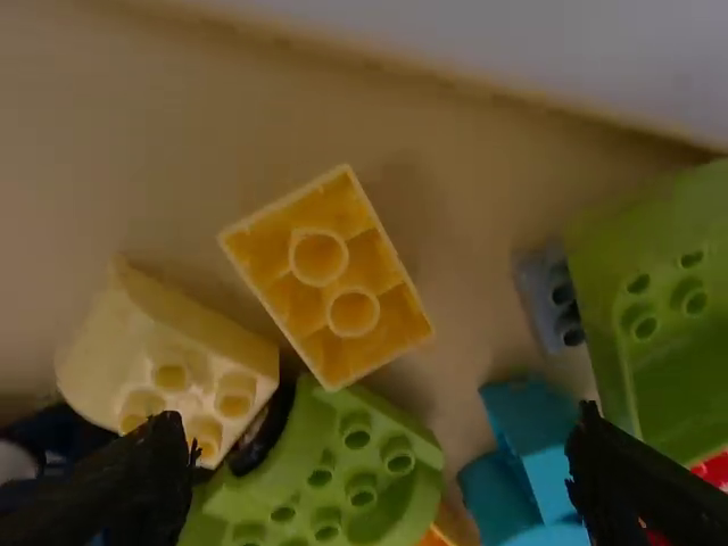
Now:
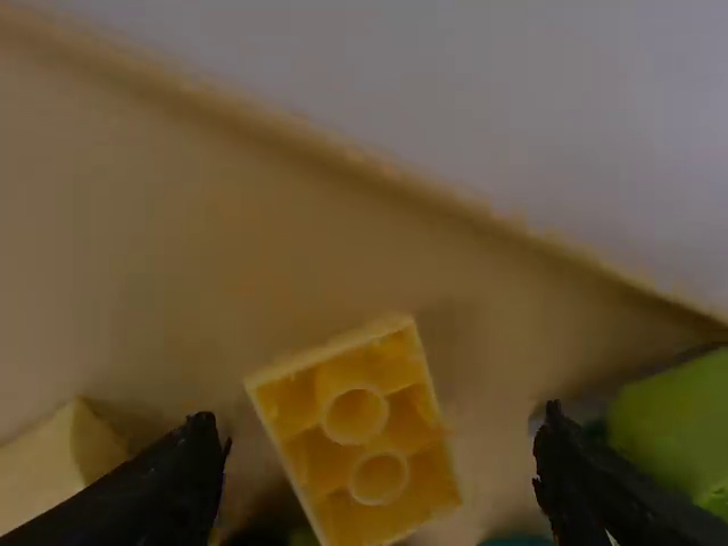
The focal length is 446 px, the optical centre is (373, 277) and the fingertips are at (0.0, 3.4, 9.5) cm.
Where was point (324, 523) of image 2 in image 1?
[313, 356]
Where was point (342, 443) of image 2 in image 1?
[312, 283]
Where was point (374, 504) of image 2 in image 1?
[351, 336]
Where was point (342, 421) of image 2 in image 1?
[311, 265]
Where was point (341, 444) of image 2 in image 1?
[311, 284]
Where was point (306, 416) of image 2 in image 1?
[279, 264]
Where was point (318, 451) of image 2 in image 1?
[298, 294]
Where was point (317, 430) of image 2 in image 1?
[291, 275]
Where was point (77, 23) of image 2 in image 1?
out of view
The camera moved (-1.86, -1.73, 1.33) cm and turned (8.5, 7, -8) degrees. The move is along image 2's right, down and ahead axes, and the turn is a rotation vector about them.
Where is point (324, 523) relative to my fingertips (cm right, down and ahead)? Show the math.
Same point in image 1: (313, 356)
Lens distortion: small
With the camera's turn undone = (313, 356) rotated by (-8.5, -7, 8) degrees = (237, 416)
Parallax in y = 416 - 523 = -107 px
Pixels from centre = 416 - 277 = 139 px
Depth = (focal length * move down - pixels from centre * move ahead) / parallax = (446 * (-1.73) - 139 * 1.33) / (-107) = (-771.58 - 184.87) / (-107) = -956.45 / (-107) = 8.9 cm
Right of the camera = (x - centre x) * depth / focal length = (324 - 373) * 8.9 / 446 = -1.0 cm
Down from the camera = (y - centre y) * depth / focal length = (523 - 277) * 8.9 / 446 = 4.9 cm
From the fingertips = (right, down, depth) - fingertips = (-1.0, 4.9, 8.9) - (0.0, 3.4, 9.5) = (-1.0, 1.5, -0.6) cm
Is that point where the fingertips would close? maybe
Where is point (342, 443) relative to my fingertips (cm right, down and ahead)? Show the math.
Same point in image 1: (312, 283)
Lens distortion: small
With the camera's turn undone = (312, 283) rotated by (-8.5, -7, 8) degrees = (249, 338)
Parallax in y = 338 - 443 = -105 px
Pixels from centre = 338 - 277 = 61 px
Depth = (focal length * move down - pixels from centre * move ahead) / parallax = (446 * (-1.73) - 61 * 1.33) / (-105) = (-771.58 - 81.13) / (-105) = -852.71 / (-105) = 8.1 cm
Right of the camera = (x - centre x) * depth / focal length = (342 - 373) * 8.1 / 446 = -0.6 cm
Down from the camera = (y - centre y) * depth / focal length = (443 - 277) * 8.1 / 446 = 3.0 cm
From the fingertips = (right, down, depth) - fingertips = (-0.6, 3.0, 8.1) - (0.0, 3.4, 9.5) = (-0.6, -0.4, -1.4) cm
Is that point where the fingertips would close? yes
